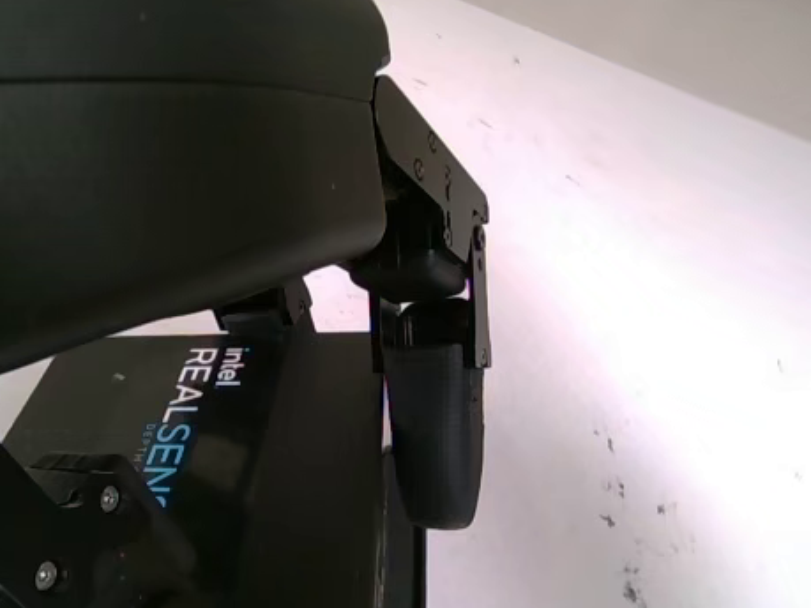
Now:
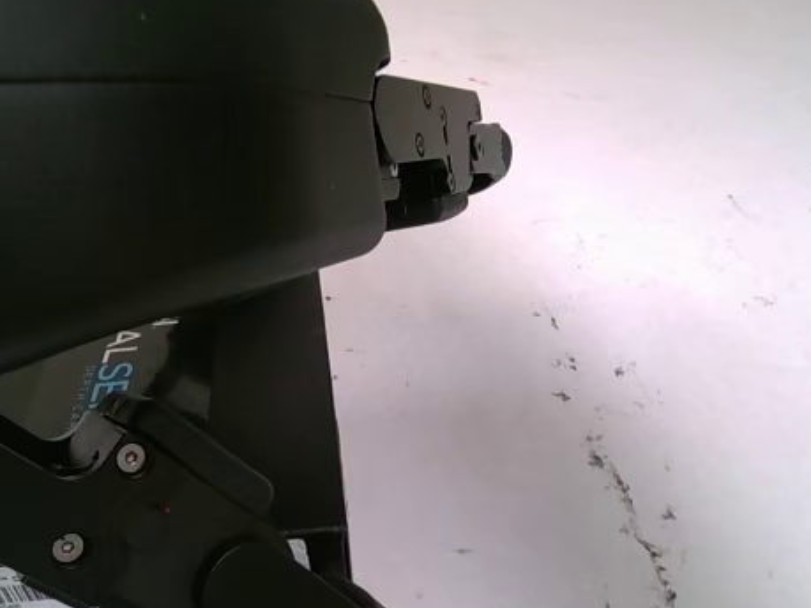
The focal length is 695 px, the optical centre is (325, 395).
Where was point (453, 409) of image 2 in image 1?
[510, 506]
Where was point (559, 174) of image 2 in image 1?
[634, 296]
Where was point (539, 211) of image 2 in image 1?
[612, 328]
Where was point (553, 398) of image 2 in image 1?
[600, 521]
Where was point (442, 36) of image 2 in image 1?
[548, 128]
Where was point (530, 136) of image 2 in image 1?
[614, 252]
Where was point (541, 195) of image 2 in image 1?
[616, 313]
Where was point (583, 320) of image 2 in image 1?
[636, 449]
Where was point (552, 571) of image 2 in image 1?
out of view
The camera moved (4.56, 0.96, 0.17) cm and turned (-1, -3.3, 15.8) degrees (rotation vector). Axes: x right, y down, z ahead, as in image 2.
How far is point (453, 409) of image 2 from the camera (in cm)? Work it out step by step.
In image 1: (510, 506)
Lens distortion: small
Corrected for the turn = (510, 506) rotated by (1, 3.3, -15.8) degrees = (575, 435)
Parallax in x = 575 − 453 = 122 px
Pixels from centre = 575 − 325 = 250 px
Depth = (focal length × move right − pixels from centre × move ahead) / parallax = (695 × 4.56 − 250 × 0.17) / 122 = (3169.2 − 42.5) / 122 = 3126.7 / 122 = 25.6 cm
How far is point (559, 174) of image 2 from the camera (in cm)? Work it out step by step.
In image 1: (634, 296)
Lens distortion: small
Corrected for the turn = (634, 296) rotated by (1, 3.3, -15.8) degrees = (642, 192)
Parallax in x = 642 − 559 = 83 px
Pixels from centre = 642 − 325 = 317 px
Depth = (focal length × move right − pixels from centre × move ahead) / parallax = (695 × 4.56 − 317 × 0.17) / 83 = (3169.2 − 53.89) / 83 = 3115.31 / 83 = 37.5 cm
